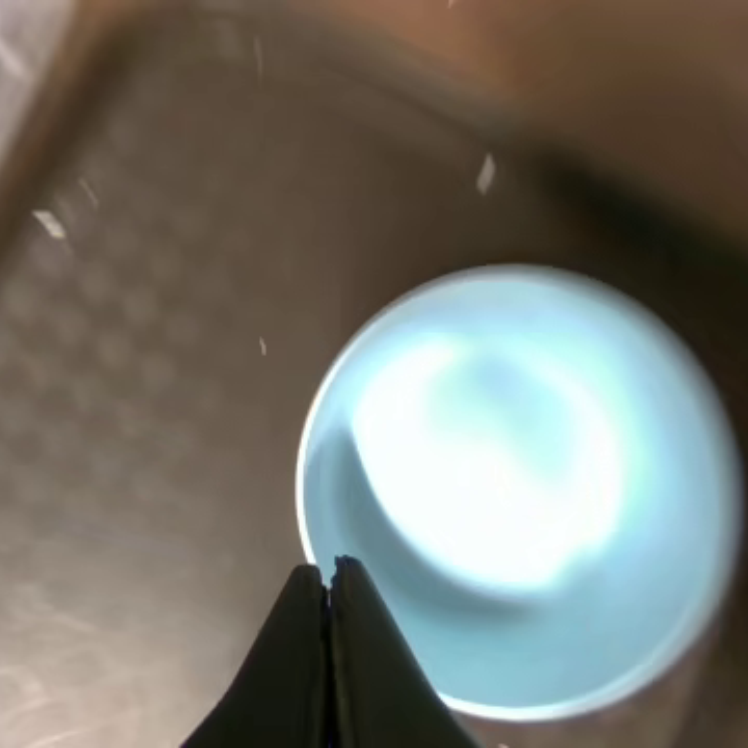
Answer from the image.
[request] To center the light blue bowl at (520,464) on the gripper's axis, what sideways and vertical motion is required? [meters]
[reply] right 0.070 m and down 0.054 m
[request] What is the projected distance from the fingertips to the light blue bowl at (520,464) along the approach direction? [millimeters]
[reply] 126 mm
